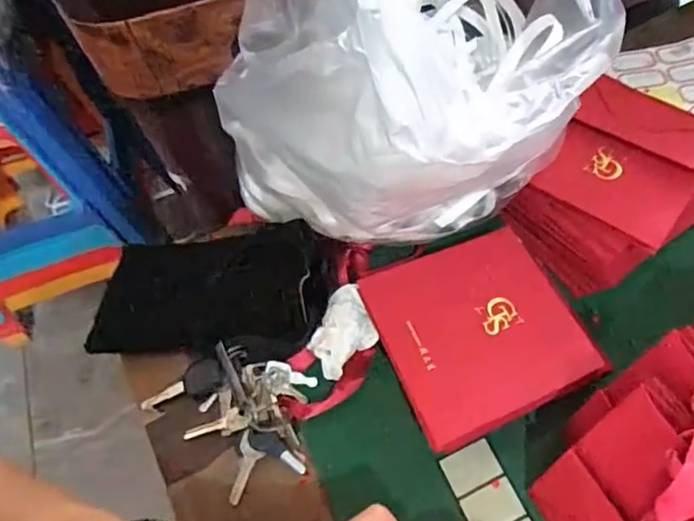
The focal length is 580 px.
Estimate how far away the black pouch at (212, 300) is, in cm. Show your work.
Opposite edges: (107, 283), (332, 292)
Actual span ≈ 18.9 cm
Span in the image = √((332 - 107)² + (292 - 283)²) = 225 px
Depth = focal length × actual span / span in the image = 580 × 18.9 / 225 = 48.7 cm
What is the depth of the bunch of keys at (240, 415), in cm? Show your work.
Opposite edges: (196, 360), (301, 475)
Actual span ≈ 12.3 cm
Span in the image = √((301 - 196)² + (475 - 360)²) = 156 px
Depth = focal length × actual span / span in the image = 580 × 12.3 / 156 = 45.7 cm
